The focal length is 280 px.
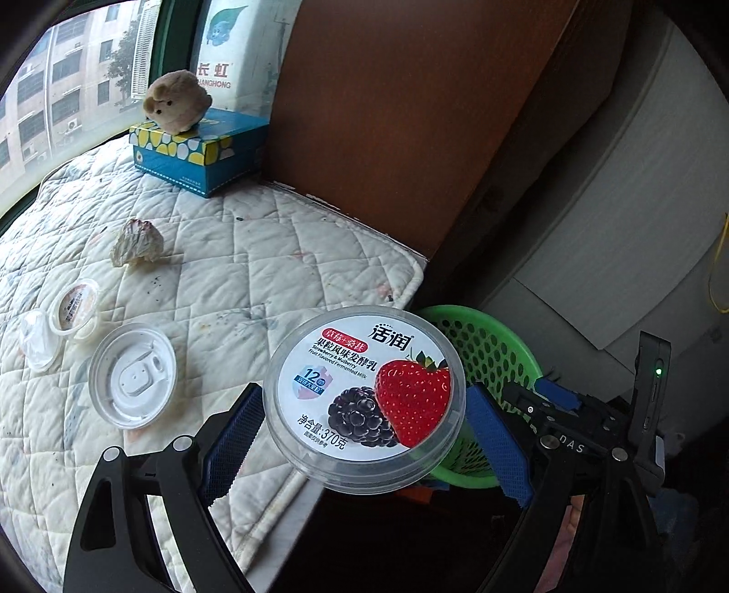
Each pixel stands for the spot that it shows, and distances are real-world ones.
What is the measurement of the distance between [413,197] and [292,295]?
19.7cm

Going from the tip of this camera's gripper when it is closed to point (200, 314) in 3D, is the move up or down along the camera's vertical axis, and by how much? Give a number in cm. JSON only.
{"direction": "up", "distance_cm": 3.1}

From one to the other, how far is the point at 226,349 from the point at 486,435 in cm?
21.8

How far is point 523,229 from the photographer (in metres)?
0.59

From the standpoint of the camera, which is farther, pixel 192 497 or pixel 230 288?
pixel 230 288

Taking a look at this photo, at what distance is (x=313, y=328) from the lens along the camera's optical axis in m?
0.13

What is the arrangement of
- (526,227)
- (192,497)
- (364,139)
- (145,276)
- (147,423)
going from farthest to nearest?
1. (526,227)
2. (364,139)
3. (145,276)
4. (147,423)
5. (192,497)

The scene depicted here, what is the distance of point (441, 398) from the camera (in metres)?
0.11

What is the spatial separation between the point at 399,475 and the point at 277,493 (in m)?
0.14

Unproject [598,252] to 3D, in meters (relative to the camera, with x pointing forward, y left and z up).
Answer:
(0.436, -0.504, 0.123)

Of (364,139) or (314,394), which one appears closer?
(314,394)

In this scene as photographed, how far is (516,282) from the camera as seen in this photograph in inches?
23.21

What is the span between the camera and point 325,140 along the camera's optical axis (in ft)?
1.06

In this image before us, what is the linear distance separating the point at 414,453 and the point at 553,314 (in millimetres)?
680

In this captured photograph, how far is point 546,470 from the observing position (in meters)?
0.06

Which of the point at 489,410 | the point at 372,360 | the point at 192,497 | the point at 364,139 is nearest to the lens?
the point at 192,497

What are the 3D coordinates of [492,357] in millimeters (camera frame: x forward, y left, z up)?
(450, -226, -82)

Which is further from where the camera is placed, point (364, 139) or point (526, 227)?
point (526, 227)

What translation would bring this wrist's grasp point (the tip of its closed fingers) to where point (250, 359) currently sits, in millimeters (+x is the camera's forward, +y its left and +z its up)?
(99, 99, -8)

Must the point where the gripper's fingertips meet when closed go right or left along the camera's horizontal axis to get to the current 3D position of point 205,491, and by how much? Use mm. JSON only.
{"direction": "left", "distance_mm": 42}

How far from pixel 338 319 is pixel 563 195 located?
0.58 meters

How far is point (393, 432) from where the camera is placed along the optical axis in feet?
0.33

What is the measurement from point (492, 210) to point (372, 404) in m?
0.63

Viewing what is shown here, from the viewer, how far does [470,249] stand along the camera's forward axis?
2.295 feet

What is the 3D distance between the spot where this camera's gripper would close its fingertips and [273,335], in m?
0.14

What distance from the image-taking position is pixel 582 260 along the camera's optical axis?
46.9cm

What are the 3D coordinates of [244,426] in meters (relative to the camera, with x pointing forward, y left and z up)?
(0.089, 0.043, -0.042)
